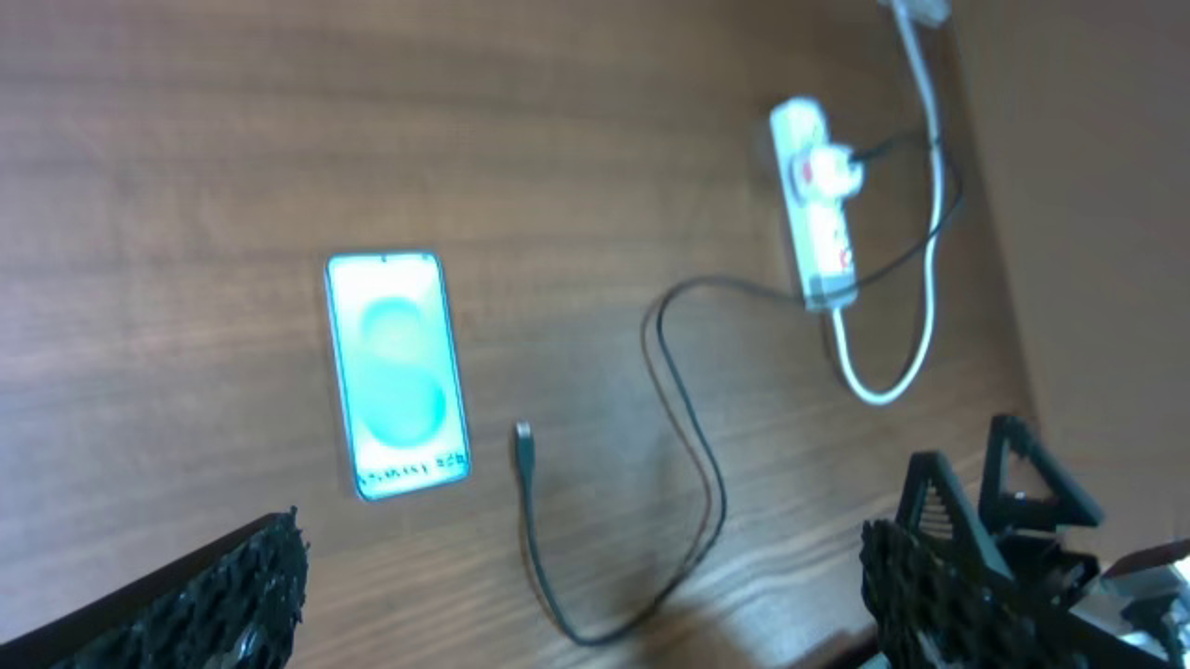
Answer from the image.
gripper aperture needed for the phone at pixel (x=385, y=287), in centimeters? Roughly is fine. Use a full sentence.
The breadth of the phone at pixel (x=385, y=287) is about 7 cm.
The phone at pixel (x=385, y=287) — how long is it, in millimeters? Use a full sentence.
The longest side of the phone at pixel (x=385, y=287) is approximately 148 mm.
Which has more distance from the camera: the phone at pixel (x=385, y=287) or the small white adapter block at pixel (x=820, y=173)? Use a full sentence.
Of the pair the small white adapter block at pixel (x=820, y=173) and the phone at pixel (x=385, y=287), the one farther out is the small white adapter block.
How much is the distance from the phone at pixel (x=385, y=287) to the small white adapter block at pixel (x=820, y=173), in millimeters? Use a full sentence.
The vector from the phone at pixel (x=385, y=287) to the small white adapter block at pixel (x=820, y=173) has a length of 399 mm.
